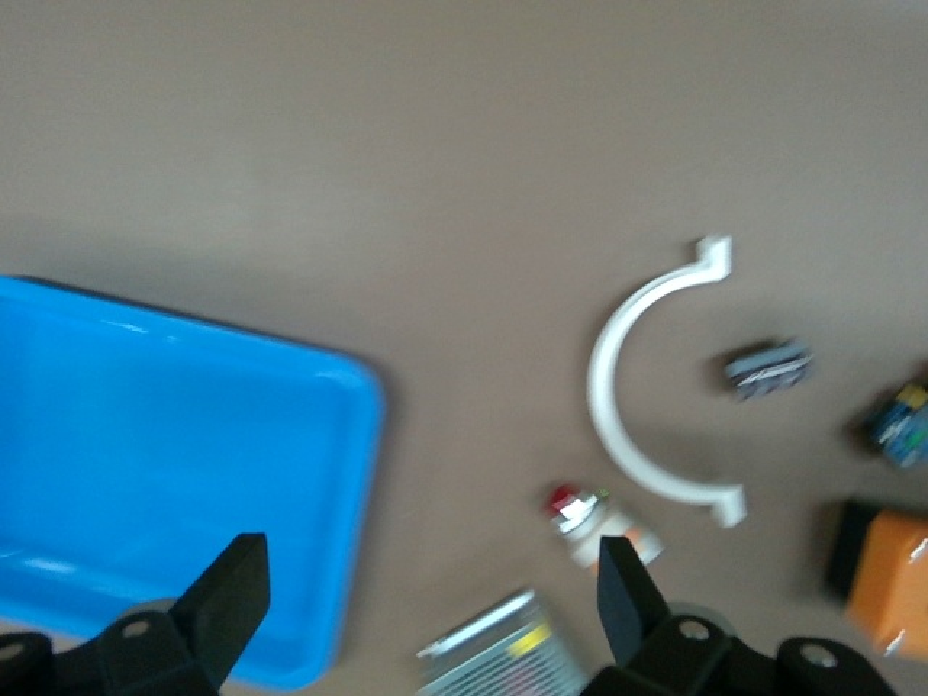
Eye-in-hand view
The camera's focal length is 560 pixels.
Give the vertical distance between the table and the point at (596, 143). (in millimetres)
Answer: about 0 millimetres
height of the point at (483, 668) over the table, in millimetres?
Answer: about 38 millimetres
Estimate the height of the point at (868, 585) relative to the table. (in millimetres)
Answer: about 35 millimetres
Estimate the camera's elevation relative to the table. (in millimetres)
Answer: about 401 millimetres
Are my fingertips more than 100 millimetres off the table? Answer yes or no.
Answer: yes
